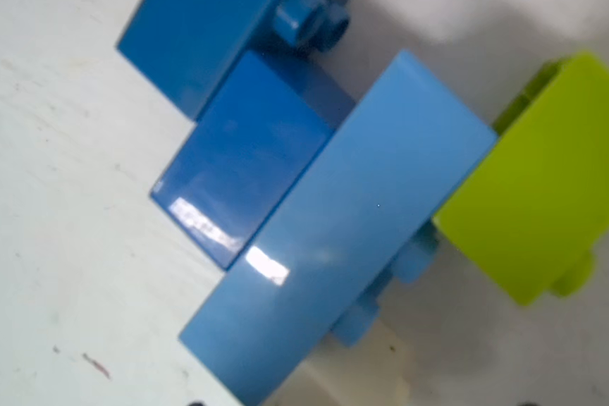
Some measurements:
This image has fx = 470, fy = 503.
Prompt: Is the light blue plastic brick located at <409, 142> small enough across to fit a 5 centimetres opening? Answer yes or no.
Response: Yes.

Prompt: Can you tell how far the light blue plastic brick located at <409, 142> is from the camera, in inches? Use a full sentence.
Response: The camera sees the light blue plastic brick located at <409, 142> at a depth of 3.0 inches.

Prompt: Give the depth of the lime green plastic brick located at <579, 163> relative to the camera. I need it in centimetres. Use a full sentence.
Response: The estimated depth of the lime green plastic brick located at <579, 163> from the camera is 7.2 centimetres.

